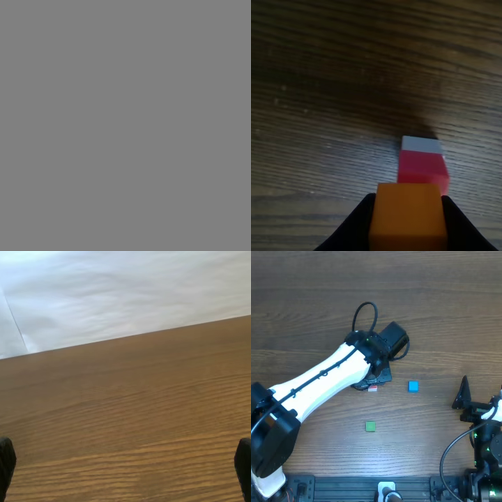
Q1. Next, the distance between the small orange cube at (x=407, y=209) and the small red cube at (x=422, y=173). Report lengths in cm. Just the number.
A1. 3.1

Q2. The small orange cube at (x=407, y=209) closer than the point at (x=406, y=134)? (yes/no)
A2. yes

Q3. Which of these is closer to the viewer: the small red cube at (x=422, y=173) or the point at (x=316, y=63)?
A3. small red cube at (x=422, y=173)

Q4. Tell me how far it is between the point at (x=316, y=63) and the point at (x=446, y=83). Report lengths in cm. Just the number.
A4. 8.6

